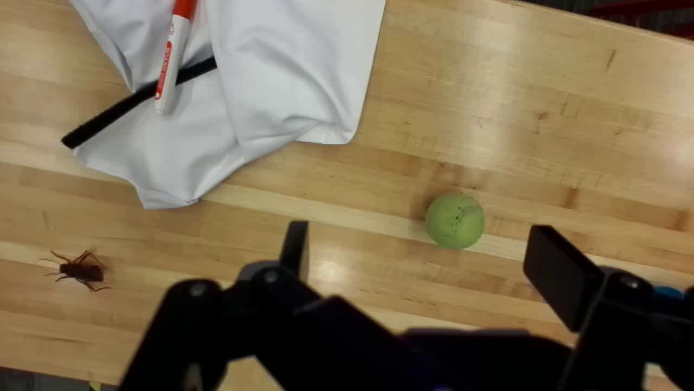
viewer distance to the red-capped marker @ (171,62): 40.1 centimetres
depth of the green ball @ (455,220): 43.4 centimetres
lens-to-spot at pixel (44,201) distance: 47.1 centimetres
